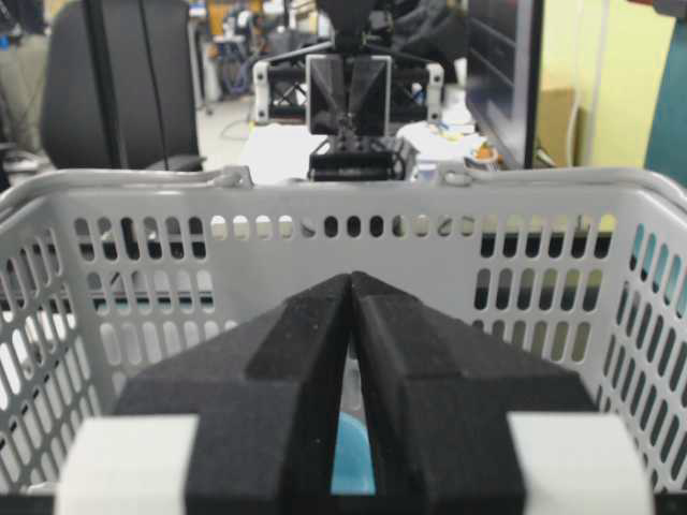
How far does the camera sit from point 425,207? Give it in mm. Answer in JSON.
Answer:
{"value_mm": 448}
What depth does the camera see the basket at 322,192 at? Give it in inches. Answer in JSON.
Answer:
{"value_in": 17.4}
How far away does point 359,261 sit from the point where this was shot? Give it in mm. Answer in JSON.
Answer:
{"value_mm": 467}
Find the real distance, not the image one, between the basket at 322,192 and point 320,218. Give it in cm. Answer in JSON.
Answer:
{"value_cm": 1.8}
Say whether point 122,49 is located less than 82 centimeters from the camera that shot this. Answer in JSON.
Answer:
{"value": false}
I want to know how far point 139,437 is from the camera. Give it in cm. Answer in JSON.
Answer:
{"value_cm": 7.8}
